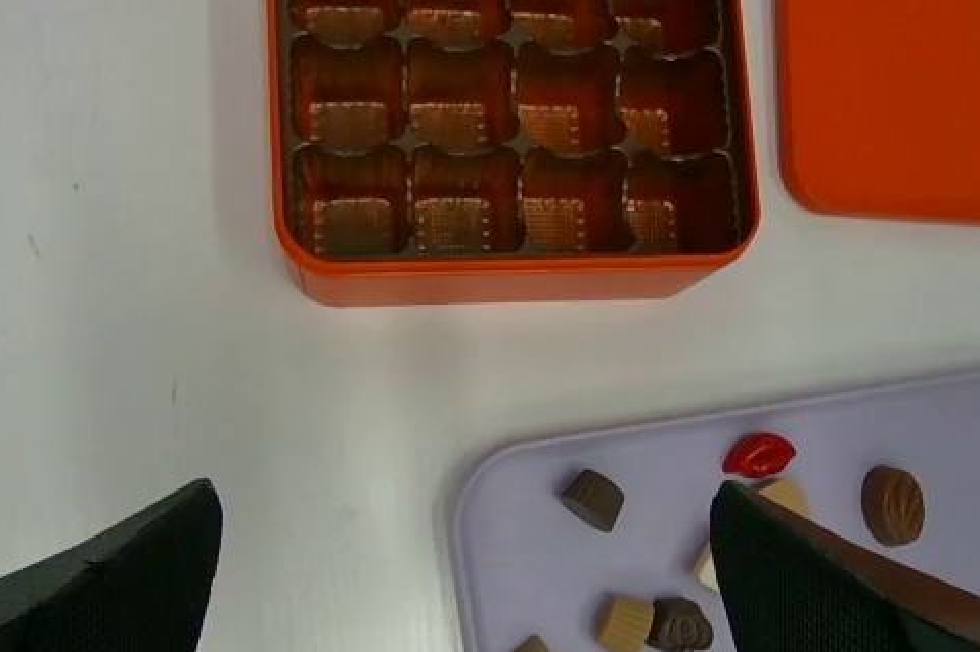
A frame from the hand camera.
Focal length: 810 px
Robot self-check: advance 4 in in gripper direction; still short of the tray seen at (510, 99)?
Yes.
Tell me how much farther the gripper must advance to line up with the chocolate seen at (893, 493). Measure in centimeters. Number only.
11.7
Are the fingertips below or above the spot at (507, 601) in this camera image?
Above.
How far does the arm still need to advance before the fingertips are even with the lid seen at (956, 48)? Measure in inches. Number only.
12.2
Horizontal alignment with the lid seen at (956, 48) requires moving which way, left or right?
right
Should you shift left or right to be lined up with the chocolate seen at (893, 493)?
right
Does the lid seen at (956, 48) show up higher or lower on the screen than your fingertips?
Higher.
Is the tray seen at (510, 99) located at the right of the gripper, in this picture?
Yes.
